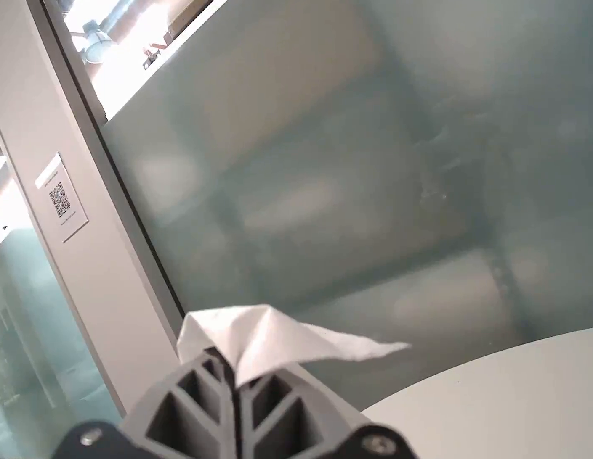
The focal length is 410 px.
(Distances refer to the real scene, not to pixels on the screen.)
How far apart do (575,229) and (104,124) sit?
1376mm

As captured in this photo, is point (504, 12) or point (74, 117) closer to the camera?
point (504, 12)

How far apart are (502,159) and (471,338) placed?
41.0 centimetres

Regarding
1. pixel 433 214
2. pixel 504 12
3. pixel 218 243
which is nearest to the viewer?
pixel 504 12

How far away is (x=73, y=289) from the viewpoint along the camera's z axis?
1.527 metres

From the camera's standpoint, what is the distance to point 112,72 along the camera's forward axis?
51.61 inches

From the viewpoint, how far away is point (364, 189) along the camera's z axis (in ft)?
3.273

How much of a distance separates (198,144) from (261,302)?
1.658ft

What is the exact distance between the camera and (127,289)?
1.355 meters

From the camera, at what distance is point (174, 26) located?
1.155m

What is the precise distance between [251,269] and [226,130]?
0.408 meters

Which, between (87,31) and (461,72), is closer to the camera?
(461,72)

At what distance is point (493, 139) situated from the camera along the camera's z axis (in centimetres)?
84.3

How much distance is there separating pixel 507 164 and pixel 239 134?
0.651 m

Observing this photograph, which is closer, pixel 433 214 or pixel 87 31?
pixel 433 214

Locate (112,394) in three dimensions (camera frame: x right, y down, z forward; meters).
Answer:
(-0.758, 0.696, 1.574)

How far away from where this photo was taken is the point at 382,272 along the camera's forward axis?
1027 mm

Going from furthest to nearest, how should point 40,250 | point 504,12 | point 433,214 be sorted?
point 40,250, point 433,214, point 504,12

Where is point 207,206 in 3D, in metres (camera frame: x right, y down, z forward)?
(-0.262, -0.073, 1.219)

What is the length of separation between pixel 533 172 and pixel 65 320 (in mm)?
1943

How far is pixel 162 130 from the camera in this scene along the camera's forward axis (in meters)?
1.226

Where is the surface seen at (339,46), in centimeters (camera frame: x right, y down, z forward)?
(10.3, -41.9, 94.1)

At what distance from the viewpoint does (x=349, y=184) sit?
1.012 meters
